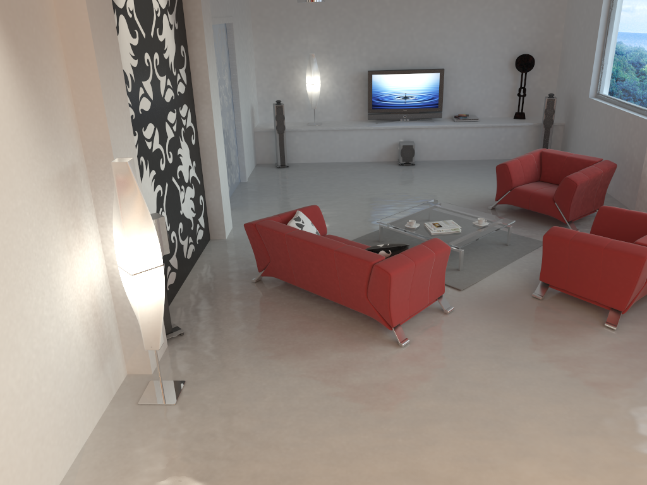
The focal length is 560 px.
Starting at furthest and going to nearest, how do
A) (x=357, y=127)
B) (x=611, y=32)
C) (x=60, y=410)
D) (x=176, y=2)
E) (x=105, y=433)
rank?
(x=357, y=127) → (x=611, y=32) → (x=176, y=2) → (x=105, y=433) → (x=60, y=410)

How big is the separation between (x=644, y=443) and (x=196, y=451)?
9.38 ft

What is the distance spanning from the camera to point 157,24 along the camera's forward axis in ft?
17.0

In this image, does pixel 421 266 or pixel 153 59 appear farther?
pixel 153 59

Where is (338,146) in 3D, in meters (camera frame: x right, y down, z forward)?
(0.27, -1.75, 10.22)

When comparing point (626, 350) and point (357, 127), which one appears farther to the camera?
point (357, 127)

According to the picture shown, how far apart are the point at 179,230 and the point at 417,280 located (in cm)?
254

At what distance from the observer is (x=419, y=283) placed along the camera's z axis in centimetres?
481

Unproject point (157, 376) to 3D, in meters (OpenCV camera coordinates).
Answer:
(-1.30, 1.05, 4.38)

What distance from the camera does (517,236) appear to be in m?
6.76

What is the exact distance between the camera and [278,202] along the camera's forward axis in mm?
8272

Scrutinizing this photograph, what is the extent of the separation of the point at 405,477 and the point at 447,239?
3138 mm

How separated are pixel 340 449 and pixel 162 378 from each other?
1.58 m

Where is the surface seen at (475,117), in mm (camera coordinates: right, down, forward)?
(2782, -2296, 10259)

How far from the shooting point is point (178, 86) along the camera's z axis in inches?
228

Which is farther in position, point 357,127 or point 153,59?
point 357,127

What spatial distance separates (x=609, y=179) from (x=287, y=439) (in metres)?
5.54

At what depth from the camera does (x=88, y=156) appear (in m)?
3.75

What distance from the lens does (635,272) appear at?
4.59 m

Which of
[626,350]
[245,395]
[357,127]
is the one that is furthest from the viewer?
[357,127]

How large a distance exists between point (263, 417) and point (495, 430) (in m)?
1.56

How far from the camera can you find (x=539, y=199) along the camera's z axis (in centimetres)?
700

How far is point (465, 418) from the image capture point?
3825mm
